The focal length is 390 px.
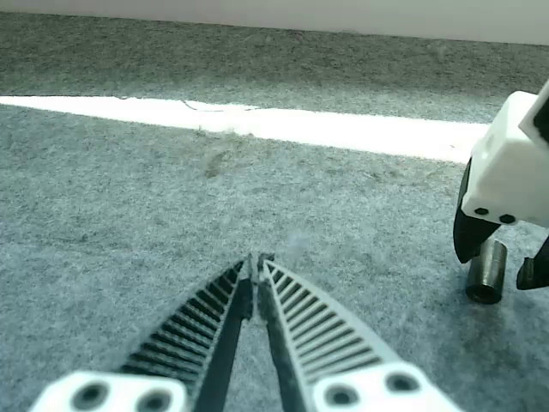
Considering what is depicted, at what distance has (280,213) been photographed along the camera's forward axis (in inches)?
10.06

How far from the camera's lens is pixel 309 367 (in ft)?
0.268

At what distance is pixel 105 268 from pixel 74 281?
17mm

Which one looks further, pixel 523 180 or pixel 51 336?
pixel 51 336

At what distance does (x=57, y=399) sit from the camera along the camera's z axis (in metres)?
0.067

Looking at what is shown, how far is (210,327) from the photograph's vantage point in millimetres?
96

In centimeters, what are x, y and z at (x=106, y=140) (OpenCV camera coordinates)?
(-13.0, -5.1, 30.0)

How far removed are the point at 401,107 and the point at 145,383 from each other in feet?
1.037

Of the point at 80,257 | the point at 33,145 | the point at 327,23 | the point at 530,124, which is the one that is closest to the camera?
the point at 530,124

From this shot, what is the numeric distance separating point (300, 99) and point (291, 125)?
1.44 inches

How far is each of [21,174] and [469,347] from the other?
0.305m

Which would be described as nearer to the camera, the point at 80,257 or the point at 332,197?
the point at 80,257

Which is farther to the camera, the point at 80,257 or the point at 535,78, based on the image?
the point at 535,78

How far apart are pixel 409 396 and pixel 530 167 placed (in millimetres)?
113

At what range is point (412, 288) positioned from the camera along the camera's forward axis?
222 mm

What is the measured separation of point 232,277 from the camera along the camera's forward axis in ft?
0.398

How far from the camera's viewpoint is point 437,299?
0.218 metres

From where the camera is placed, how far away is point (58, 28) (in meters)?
0.412

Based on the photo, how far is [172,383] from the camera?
72 mm

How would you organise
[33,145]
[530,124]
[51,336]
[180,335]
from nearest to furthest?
[180,335]
[530,124]
[51,336]
[33,145]

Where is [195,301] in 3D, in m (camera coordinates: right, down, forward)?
(-0.022, 0.026, 0.105)

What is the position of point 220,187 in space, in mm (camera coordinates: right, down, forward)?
(-38, -13, 270)

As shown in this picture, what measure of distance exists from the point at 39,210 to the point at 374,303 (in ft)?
0.719
